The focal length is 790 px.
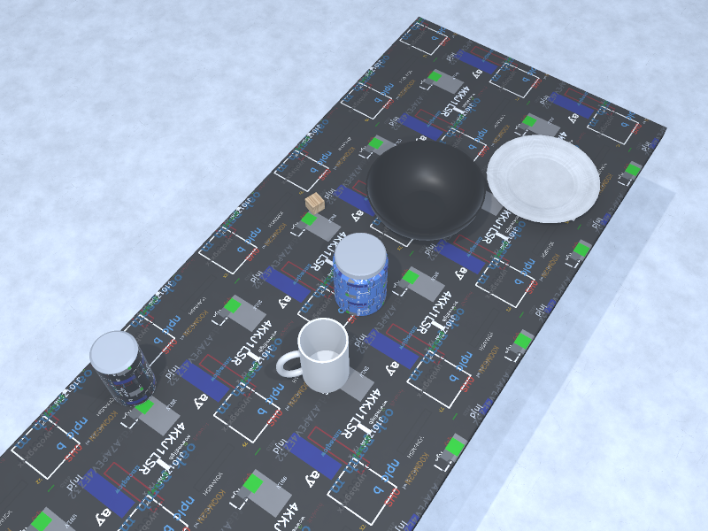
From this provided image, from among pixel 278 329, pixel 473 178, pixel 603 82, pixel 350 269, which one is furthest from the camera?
pixel 603 82

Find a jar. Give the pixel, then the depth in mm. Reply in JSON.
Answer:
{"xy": [360, 273], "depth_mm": 1143}

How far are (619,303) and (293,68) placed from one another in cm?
118.7

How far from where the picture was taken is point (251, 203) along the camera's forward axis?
1365mm

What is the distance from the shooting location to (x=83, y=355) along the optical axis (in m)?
1.91

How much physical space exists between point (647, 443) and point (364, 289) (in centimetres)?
96.2

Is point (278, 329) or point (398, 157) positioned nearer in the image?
point (278, 329)

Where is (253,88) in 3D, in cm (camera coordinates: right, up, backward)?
(-30.3, 53.2, -238.1)

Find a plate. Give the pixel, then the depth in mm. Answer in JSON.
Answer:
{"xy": [543, 179], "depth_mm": 1384}

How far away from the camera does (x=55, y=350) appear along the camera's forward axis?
191.6 centimetres

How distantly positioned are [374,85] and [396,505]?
799mm

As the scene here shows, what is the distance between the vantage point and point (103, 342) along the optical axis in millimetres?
1086

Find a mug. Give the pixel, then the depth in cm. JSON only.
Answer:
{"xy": [320, 347], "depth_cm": 119.8}

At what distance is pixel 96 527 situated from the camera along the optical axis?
1.07m

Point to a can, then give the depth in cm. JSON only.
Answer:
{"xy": [123, 368], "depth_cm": 106.8}

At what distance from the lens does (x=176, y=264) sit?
6.718 feet

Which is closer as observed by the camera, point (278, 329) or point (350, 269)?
point (350, 269)

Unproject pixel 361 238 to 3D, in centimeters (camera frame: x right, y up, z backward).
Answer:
(1.1, 4.0, -117.6)

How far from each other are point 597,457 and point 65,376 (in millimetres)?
1248

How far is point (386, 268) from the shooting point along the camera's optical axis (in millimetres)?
1171

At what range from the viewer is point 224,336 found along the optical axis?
122.7 centimetres
